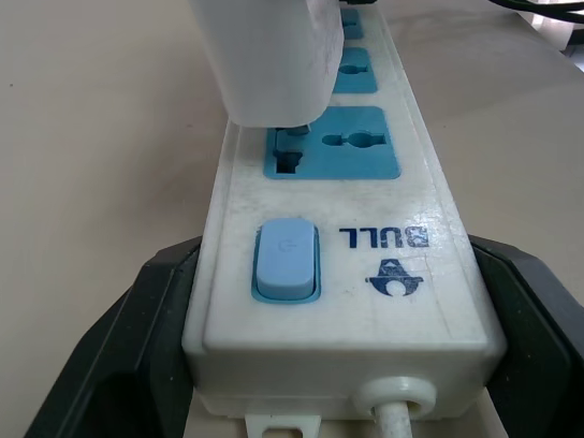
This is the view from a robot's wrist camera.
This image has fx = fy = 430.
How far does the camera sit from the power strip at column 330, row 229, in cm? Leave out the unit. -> 9.1
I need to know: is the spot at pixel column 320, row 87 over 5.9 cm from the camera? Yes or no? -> yes
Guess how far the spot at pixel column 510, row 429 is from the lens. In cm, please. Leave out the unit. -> 7.4
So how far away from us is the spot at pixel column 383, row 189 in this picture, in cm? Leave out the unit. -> 10.0
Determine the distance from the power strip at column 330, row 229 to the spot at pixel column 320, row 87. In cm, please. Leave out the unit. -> 3.0
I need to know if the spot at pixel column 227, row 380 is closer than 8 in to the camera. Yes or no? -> yes
